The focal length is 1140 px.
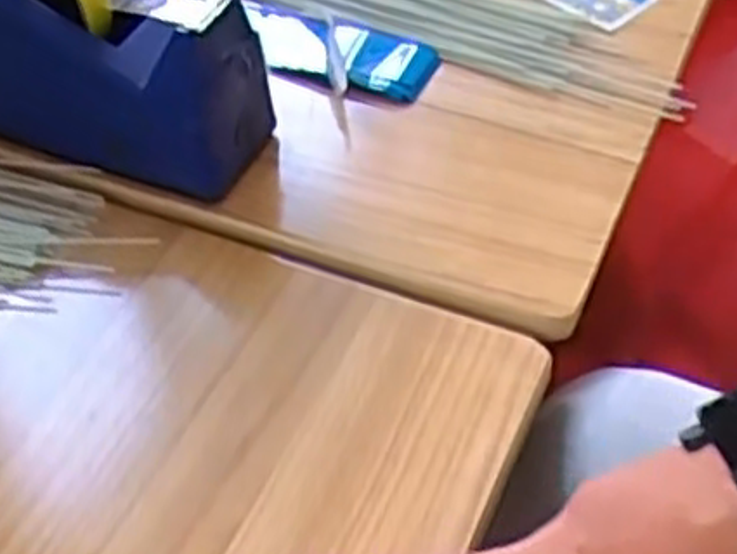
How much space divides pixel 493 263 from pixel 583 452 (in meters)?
0.099

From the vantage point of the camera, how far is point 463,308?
0.530 m

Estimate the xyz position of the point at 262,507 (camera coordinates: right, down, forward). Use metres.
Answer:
(-0.043, 0.094, 0.467)

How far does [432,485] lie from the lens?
1.539ft

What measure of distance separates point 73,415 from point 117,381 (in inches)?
0.98

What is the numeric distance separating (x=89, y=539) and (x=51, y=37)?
240mm

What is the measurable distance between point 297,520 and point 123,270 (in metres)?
0.159

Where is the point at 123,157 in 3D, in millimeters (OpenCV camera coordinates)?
(-124, -61, 568)

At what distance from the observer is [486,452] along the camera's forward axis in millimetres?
474

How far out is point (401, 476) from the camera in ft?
1.553

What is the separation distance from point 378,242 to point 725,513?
261mm

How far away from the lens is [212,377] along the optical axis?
510mm

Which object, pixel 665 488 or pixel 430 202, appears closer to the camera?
pixel 665 488

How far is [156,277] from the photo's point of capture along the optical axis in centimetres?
53.7

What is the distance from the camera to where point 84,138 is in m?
0.570

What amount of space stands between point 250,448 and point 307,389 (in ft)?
0.129

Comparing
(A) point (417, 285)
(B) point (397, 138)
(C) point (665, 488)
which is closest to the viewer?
(C) point (665, 488)

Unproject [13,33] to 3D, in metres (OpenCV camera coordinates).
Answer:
(-0.173, -0.118, 0.542)

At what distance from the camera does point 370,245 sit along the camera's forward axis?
0.551 m

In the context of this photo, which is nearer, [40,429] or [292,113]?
[40,429]

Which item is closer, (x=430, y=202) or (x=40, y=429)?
(x=40, y=429)

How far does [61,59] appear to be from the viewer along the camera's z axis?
54.1 cm

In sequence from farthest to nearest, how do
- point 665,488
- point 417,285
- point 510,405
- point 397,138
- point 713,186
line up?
1. point 713,186
2. point 397,138
3. point 417,285
4. point 510,405
5. point 665,488
